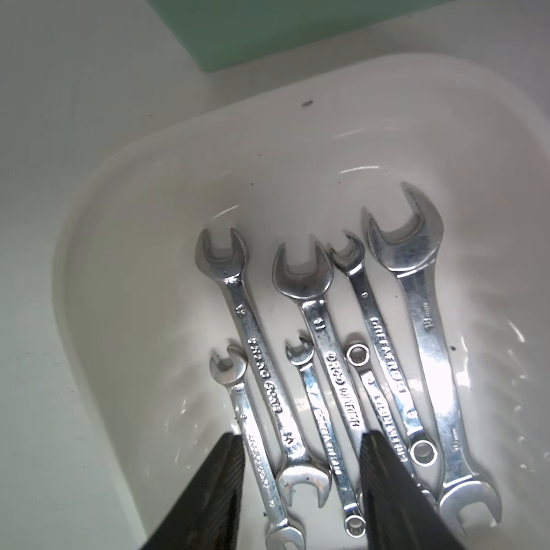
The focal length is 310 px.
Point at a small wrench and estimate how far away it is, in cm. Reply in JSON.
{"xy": [349, 260], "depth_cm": 15.4}
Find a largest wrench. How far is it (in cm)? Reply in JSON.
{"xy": [407, 256], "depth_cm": 15.0}
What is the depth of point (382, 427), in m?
0.17
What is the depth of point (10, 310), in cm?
17.5
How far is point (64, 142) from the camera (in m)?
0.16
